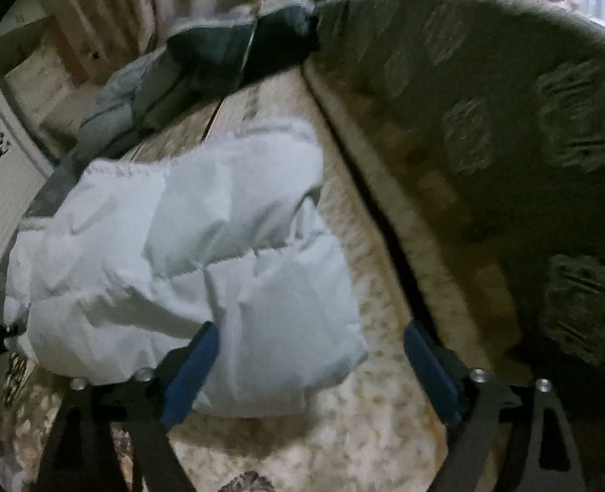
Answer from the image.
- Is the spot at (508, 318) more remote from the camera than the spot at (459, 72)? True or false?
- False
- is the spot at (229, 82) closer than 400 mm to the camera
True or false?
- False
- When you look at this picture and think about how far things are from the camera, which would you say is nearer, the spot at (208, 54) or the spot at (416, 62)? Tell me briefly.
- Pretty sure it's the spot at (416, 62).
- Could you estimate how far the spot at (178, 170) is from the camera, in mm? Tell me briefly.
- Somewhere near 245 mm.
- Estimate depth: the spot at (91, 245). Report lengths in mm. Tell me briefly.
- Estimated at 192 mm.
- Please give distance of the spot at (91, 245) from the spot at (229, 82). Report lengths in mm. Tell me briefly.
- They're about 847 mm apart.
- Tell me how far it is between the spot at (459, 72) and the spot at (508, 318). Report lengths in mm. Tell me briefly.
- Somewhere around 260 mm.
